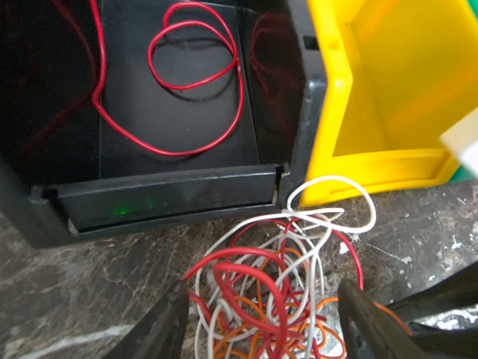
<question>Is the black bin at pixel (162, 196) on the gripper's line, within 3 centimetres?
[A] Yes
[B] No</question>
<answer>B</answer>
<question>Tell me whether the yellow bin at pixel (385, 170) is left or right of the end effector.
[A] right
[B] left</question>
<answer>A</answer>
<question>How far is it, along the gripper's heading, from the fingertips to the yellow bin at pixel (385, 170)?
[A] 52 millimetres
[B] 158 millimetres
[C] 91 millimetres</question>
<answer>A</answer>
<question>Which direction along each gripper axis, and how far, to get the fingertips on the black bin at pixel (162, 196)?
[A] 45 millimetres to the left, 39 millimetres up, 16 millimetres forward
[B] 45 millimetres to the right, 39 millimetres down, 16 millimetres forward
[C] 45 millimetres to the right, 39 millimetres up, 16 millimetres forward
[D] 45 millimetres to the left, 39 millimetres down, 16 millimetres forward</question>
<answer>A</answer>
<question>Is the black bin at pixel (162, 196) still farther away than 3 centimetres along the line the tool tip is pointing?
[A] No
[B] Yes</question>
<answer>A</answer>
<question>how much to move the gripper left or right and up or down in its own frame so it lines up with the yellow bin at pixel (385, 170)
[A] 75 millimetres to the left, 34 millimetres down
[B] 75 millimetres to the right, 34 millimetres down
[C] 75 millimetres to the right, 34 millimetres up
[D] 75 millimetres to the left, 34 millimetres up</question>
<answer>C</answer>
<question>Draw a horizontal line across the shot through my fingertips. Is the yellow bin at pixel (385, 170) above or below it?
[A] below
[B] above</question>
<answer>B</answer>
